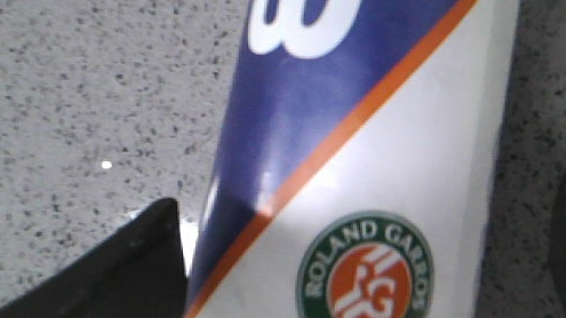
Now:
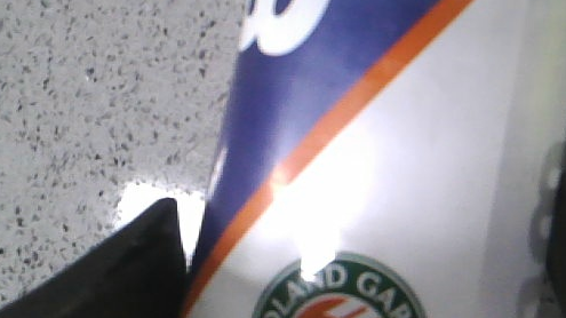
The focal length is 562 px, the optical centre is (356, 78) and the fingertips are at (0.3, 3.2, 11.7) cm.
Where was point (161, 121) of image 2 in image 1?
[180, 117]
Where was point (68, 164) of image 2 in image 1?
[98, 156]
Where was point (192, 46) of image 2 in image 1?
[207, 53]
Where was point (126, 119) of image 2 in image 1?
[150, 116]
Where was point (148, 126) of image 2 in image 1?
[168, 122]
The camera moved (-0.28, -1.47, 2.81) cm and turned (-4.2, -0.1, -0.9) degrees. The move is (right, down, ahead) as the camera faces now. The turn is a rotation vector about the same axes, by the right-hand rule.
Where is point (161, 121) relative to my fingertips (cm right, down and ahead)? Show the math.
In image 1: (180, 117)
Lens distortion: small
Without the rotation = (180, 117) rotated by (4.2, 0.1, 0.9) degrees = (181, 73)
Shift in y = 73 - 121 = -48 px
Pixels from centre = 73 - 78 = -5 px
Depth = (focal length × move down - pixels from centre × move ahead) / shift = (562 × (-1.47) - (-5) × 2.81) / (-48) = (-826.14 - (-14.05)) / (-48) = -812.09 / (-48) = 16.9 cm
Right of the camera = (x - centre x) × depth / focal length = (161 - 356) × 16.9 / 562 = -5.9 cm
Down from the camera = (y - centre y) × depth / focal length = (121 - 78) × 16.9 / 562 = 1.3 cm
From the fingertips = (right, down, depth) - fingertips = (-5.9, 1.3, 16.9) - (0.3, 3.2, 11.7) = (-6.2, -1.9, 5.2) cm
Between the fingers? no
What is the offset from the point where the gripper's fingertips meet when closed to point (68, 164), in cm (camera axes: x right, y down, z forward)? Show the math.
In image 1: (98, 156)
Lens distortion: small
Without the rotation = (98, 156) rotated by (4.2, 0.1, 0.9) degrees = (100, 110)
Shift in y = 110 - 164 = -54 px
Pixels from centre = 110 - 78 = 32 px
Depth = (focal length × move down - pixels from centre × move ahead) / shift = (562 × (-1.47) - 32 × 2.81) / (-54) = (-826.14 - 89.92) / (-54) = -916.06 / (-54) = 17.0 cm
Right of the camera = (x - centre x) × depth / focal length = (68 - 356) × 17.0 / 562 = -8.7 cm
Down from the camera = (y - centre y) × depth / focal length = (164 - 78) × 17.0 / 562 = 2.6 cm
From the fingertips = (right, down, depth) - fingertips = (-8.7, 2.6, 17.0) - (0.3, 3.2, 11.7) = (-9.0, -0.6, 5.3) cm
Between the fingers? no
